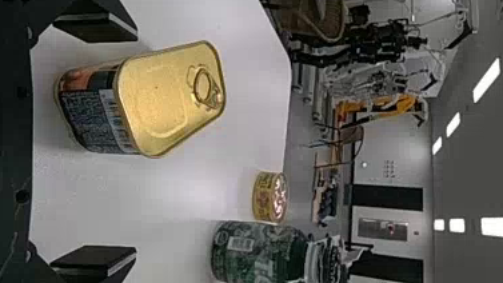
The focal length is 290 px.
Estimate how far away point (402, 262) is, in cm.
741.0
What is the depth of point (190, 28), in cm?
26.6
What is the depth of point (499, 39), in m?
4.487
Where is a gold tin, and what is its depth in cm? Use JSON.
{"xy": [138, 102], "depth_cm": 15.1}
